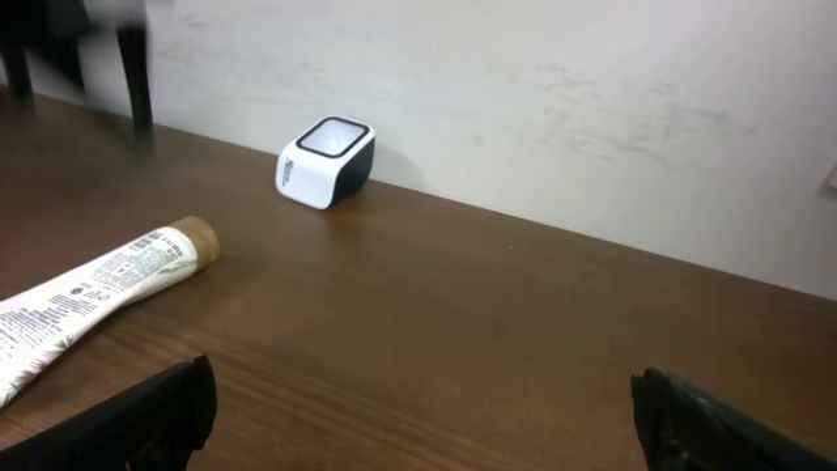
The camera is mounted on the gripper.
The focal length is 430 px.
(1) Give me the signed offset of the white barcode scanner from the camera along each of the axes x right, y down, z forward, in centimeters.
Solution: -11.3, -8.1, 52.6
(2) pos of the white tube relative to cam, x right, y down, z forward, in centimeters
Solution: -23.5, 5.3, 26.9
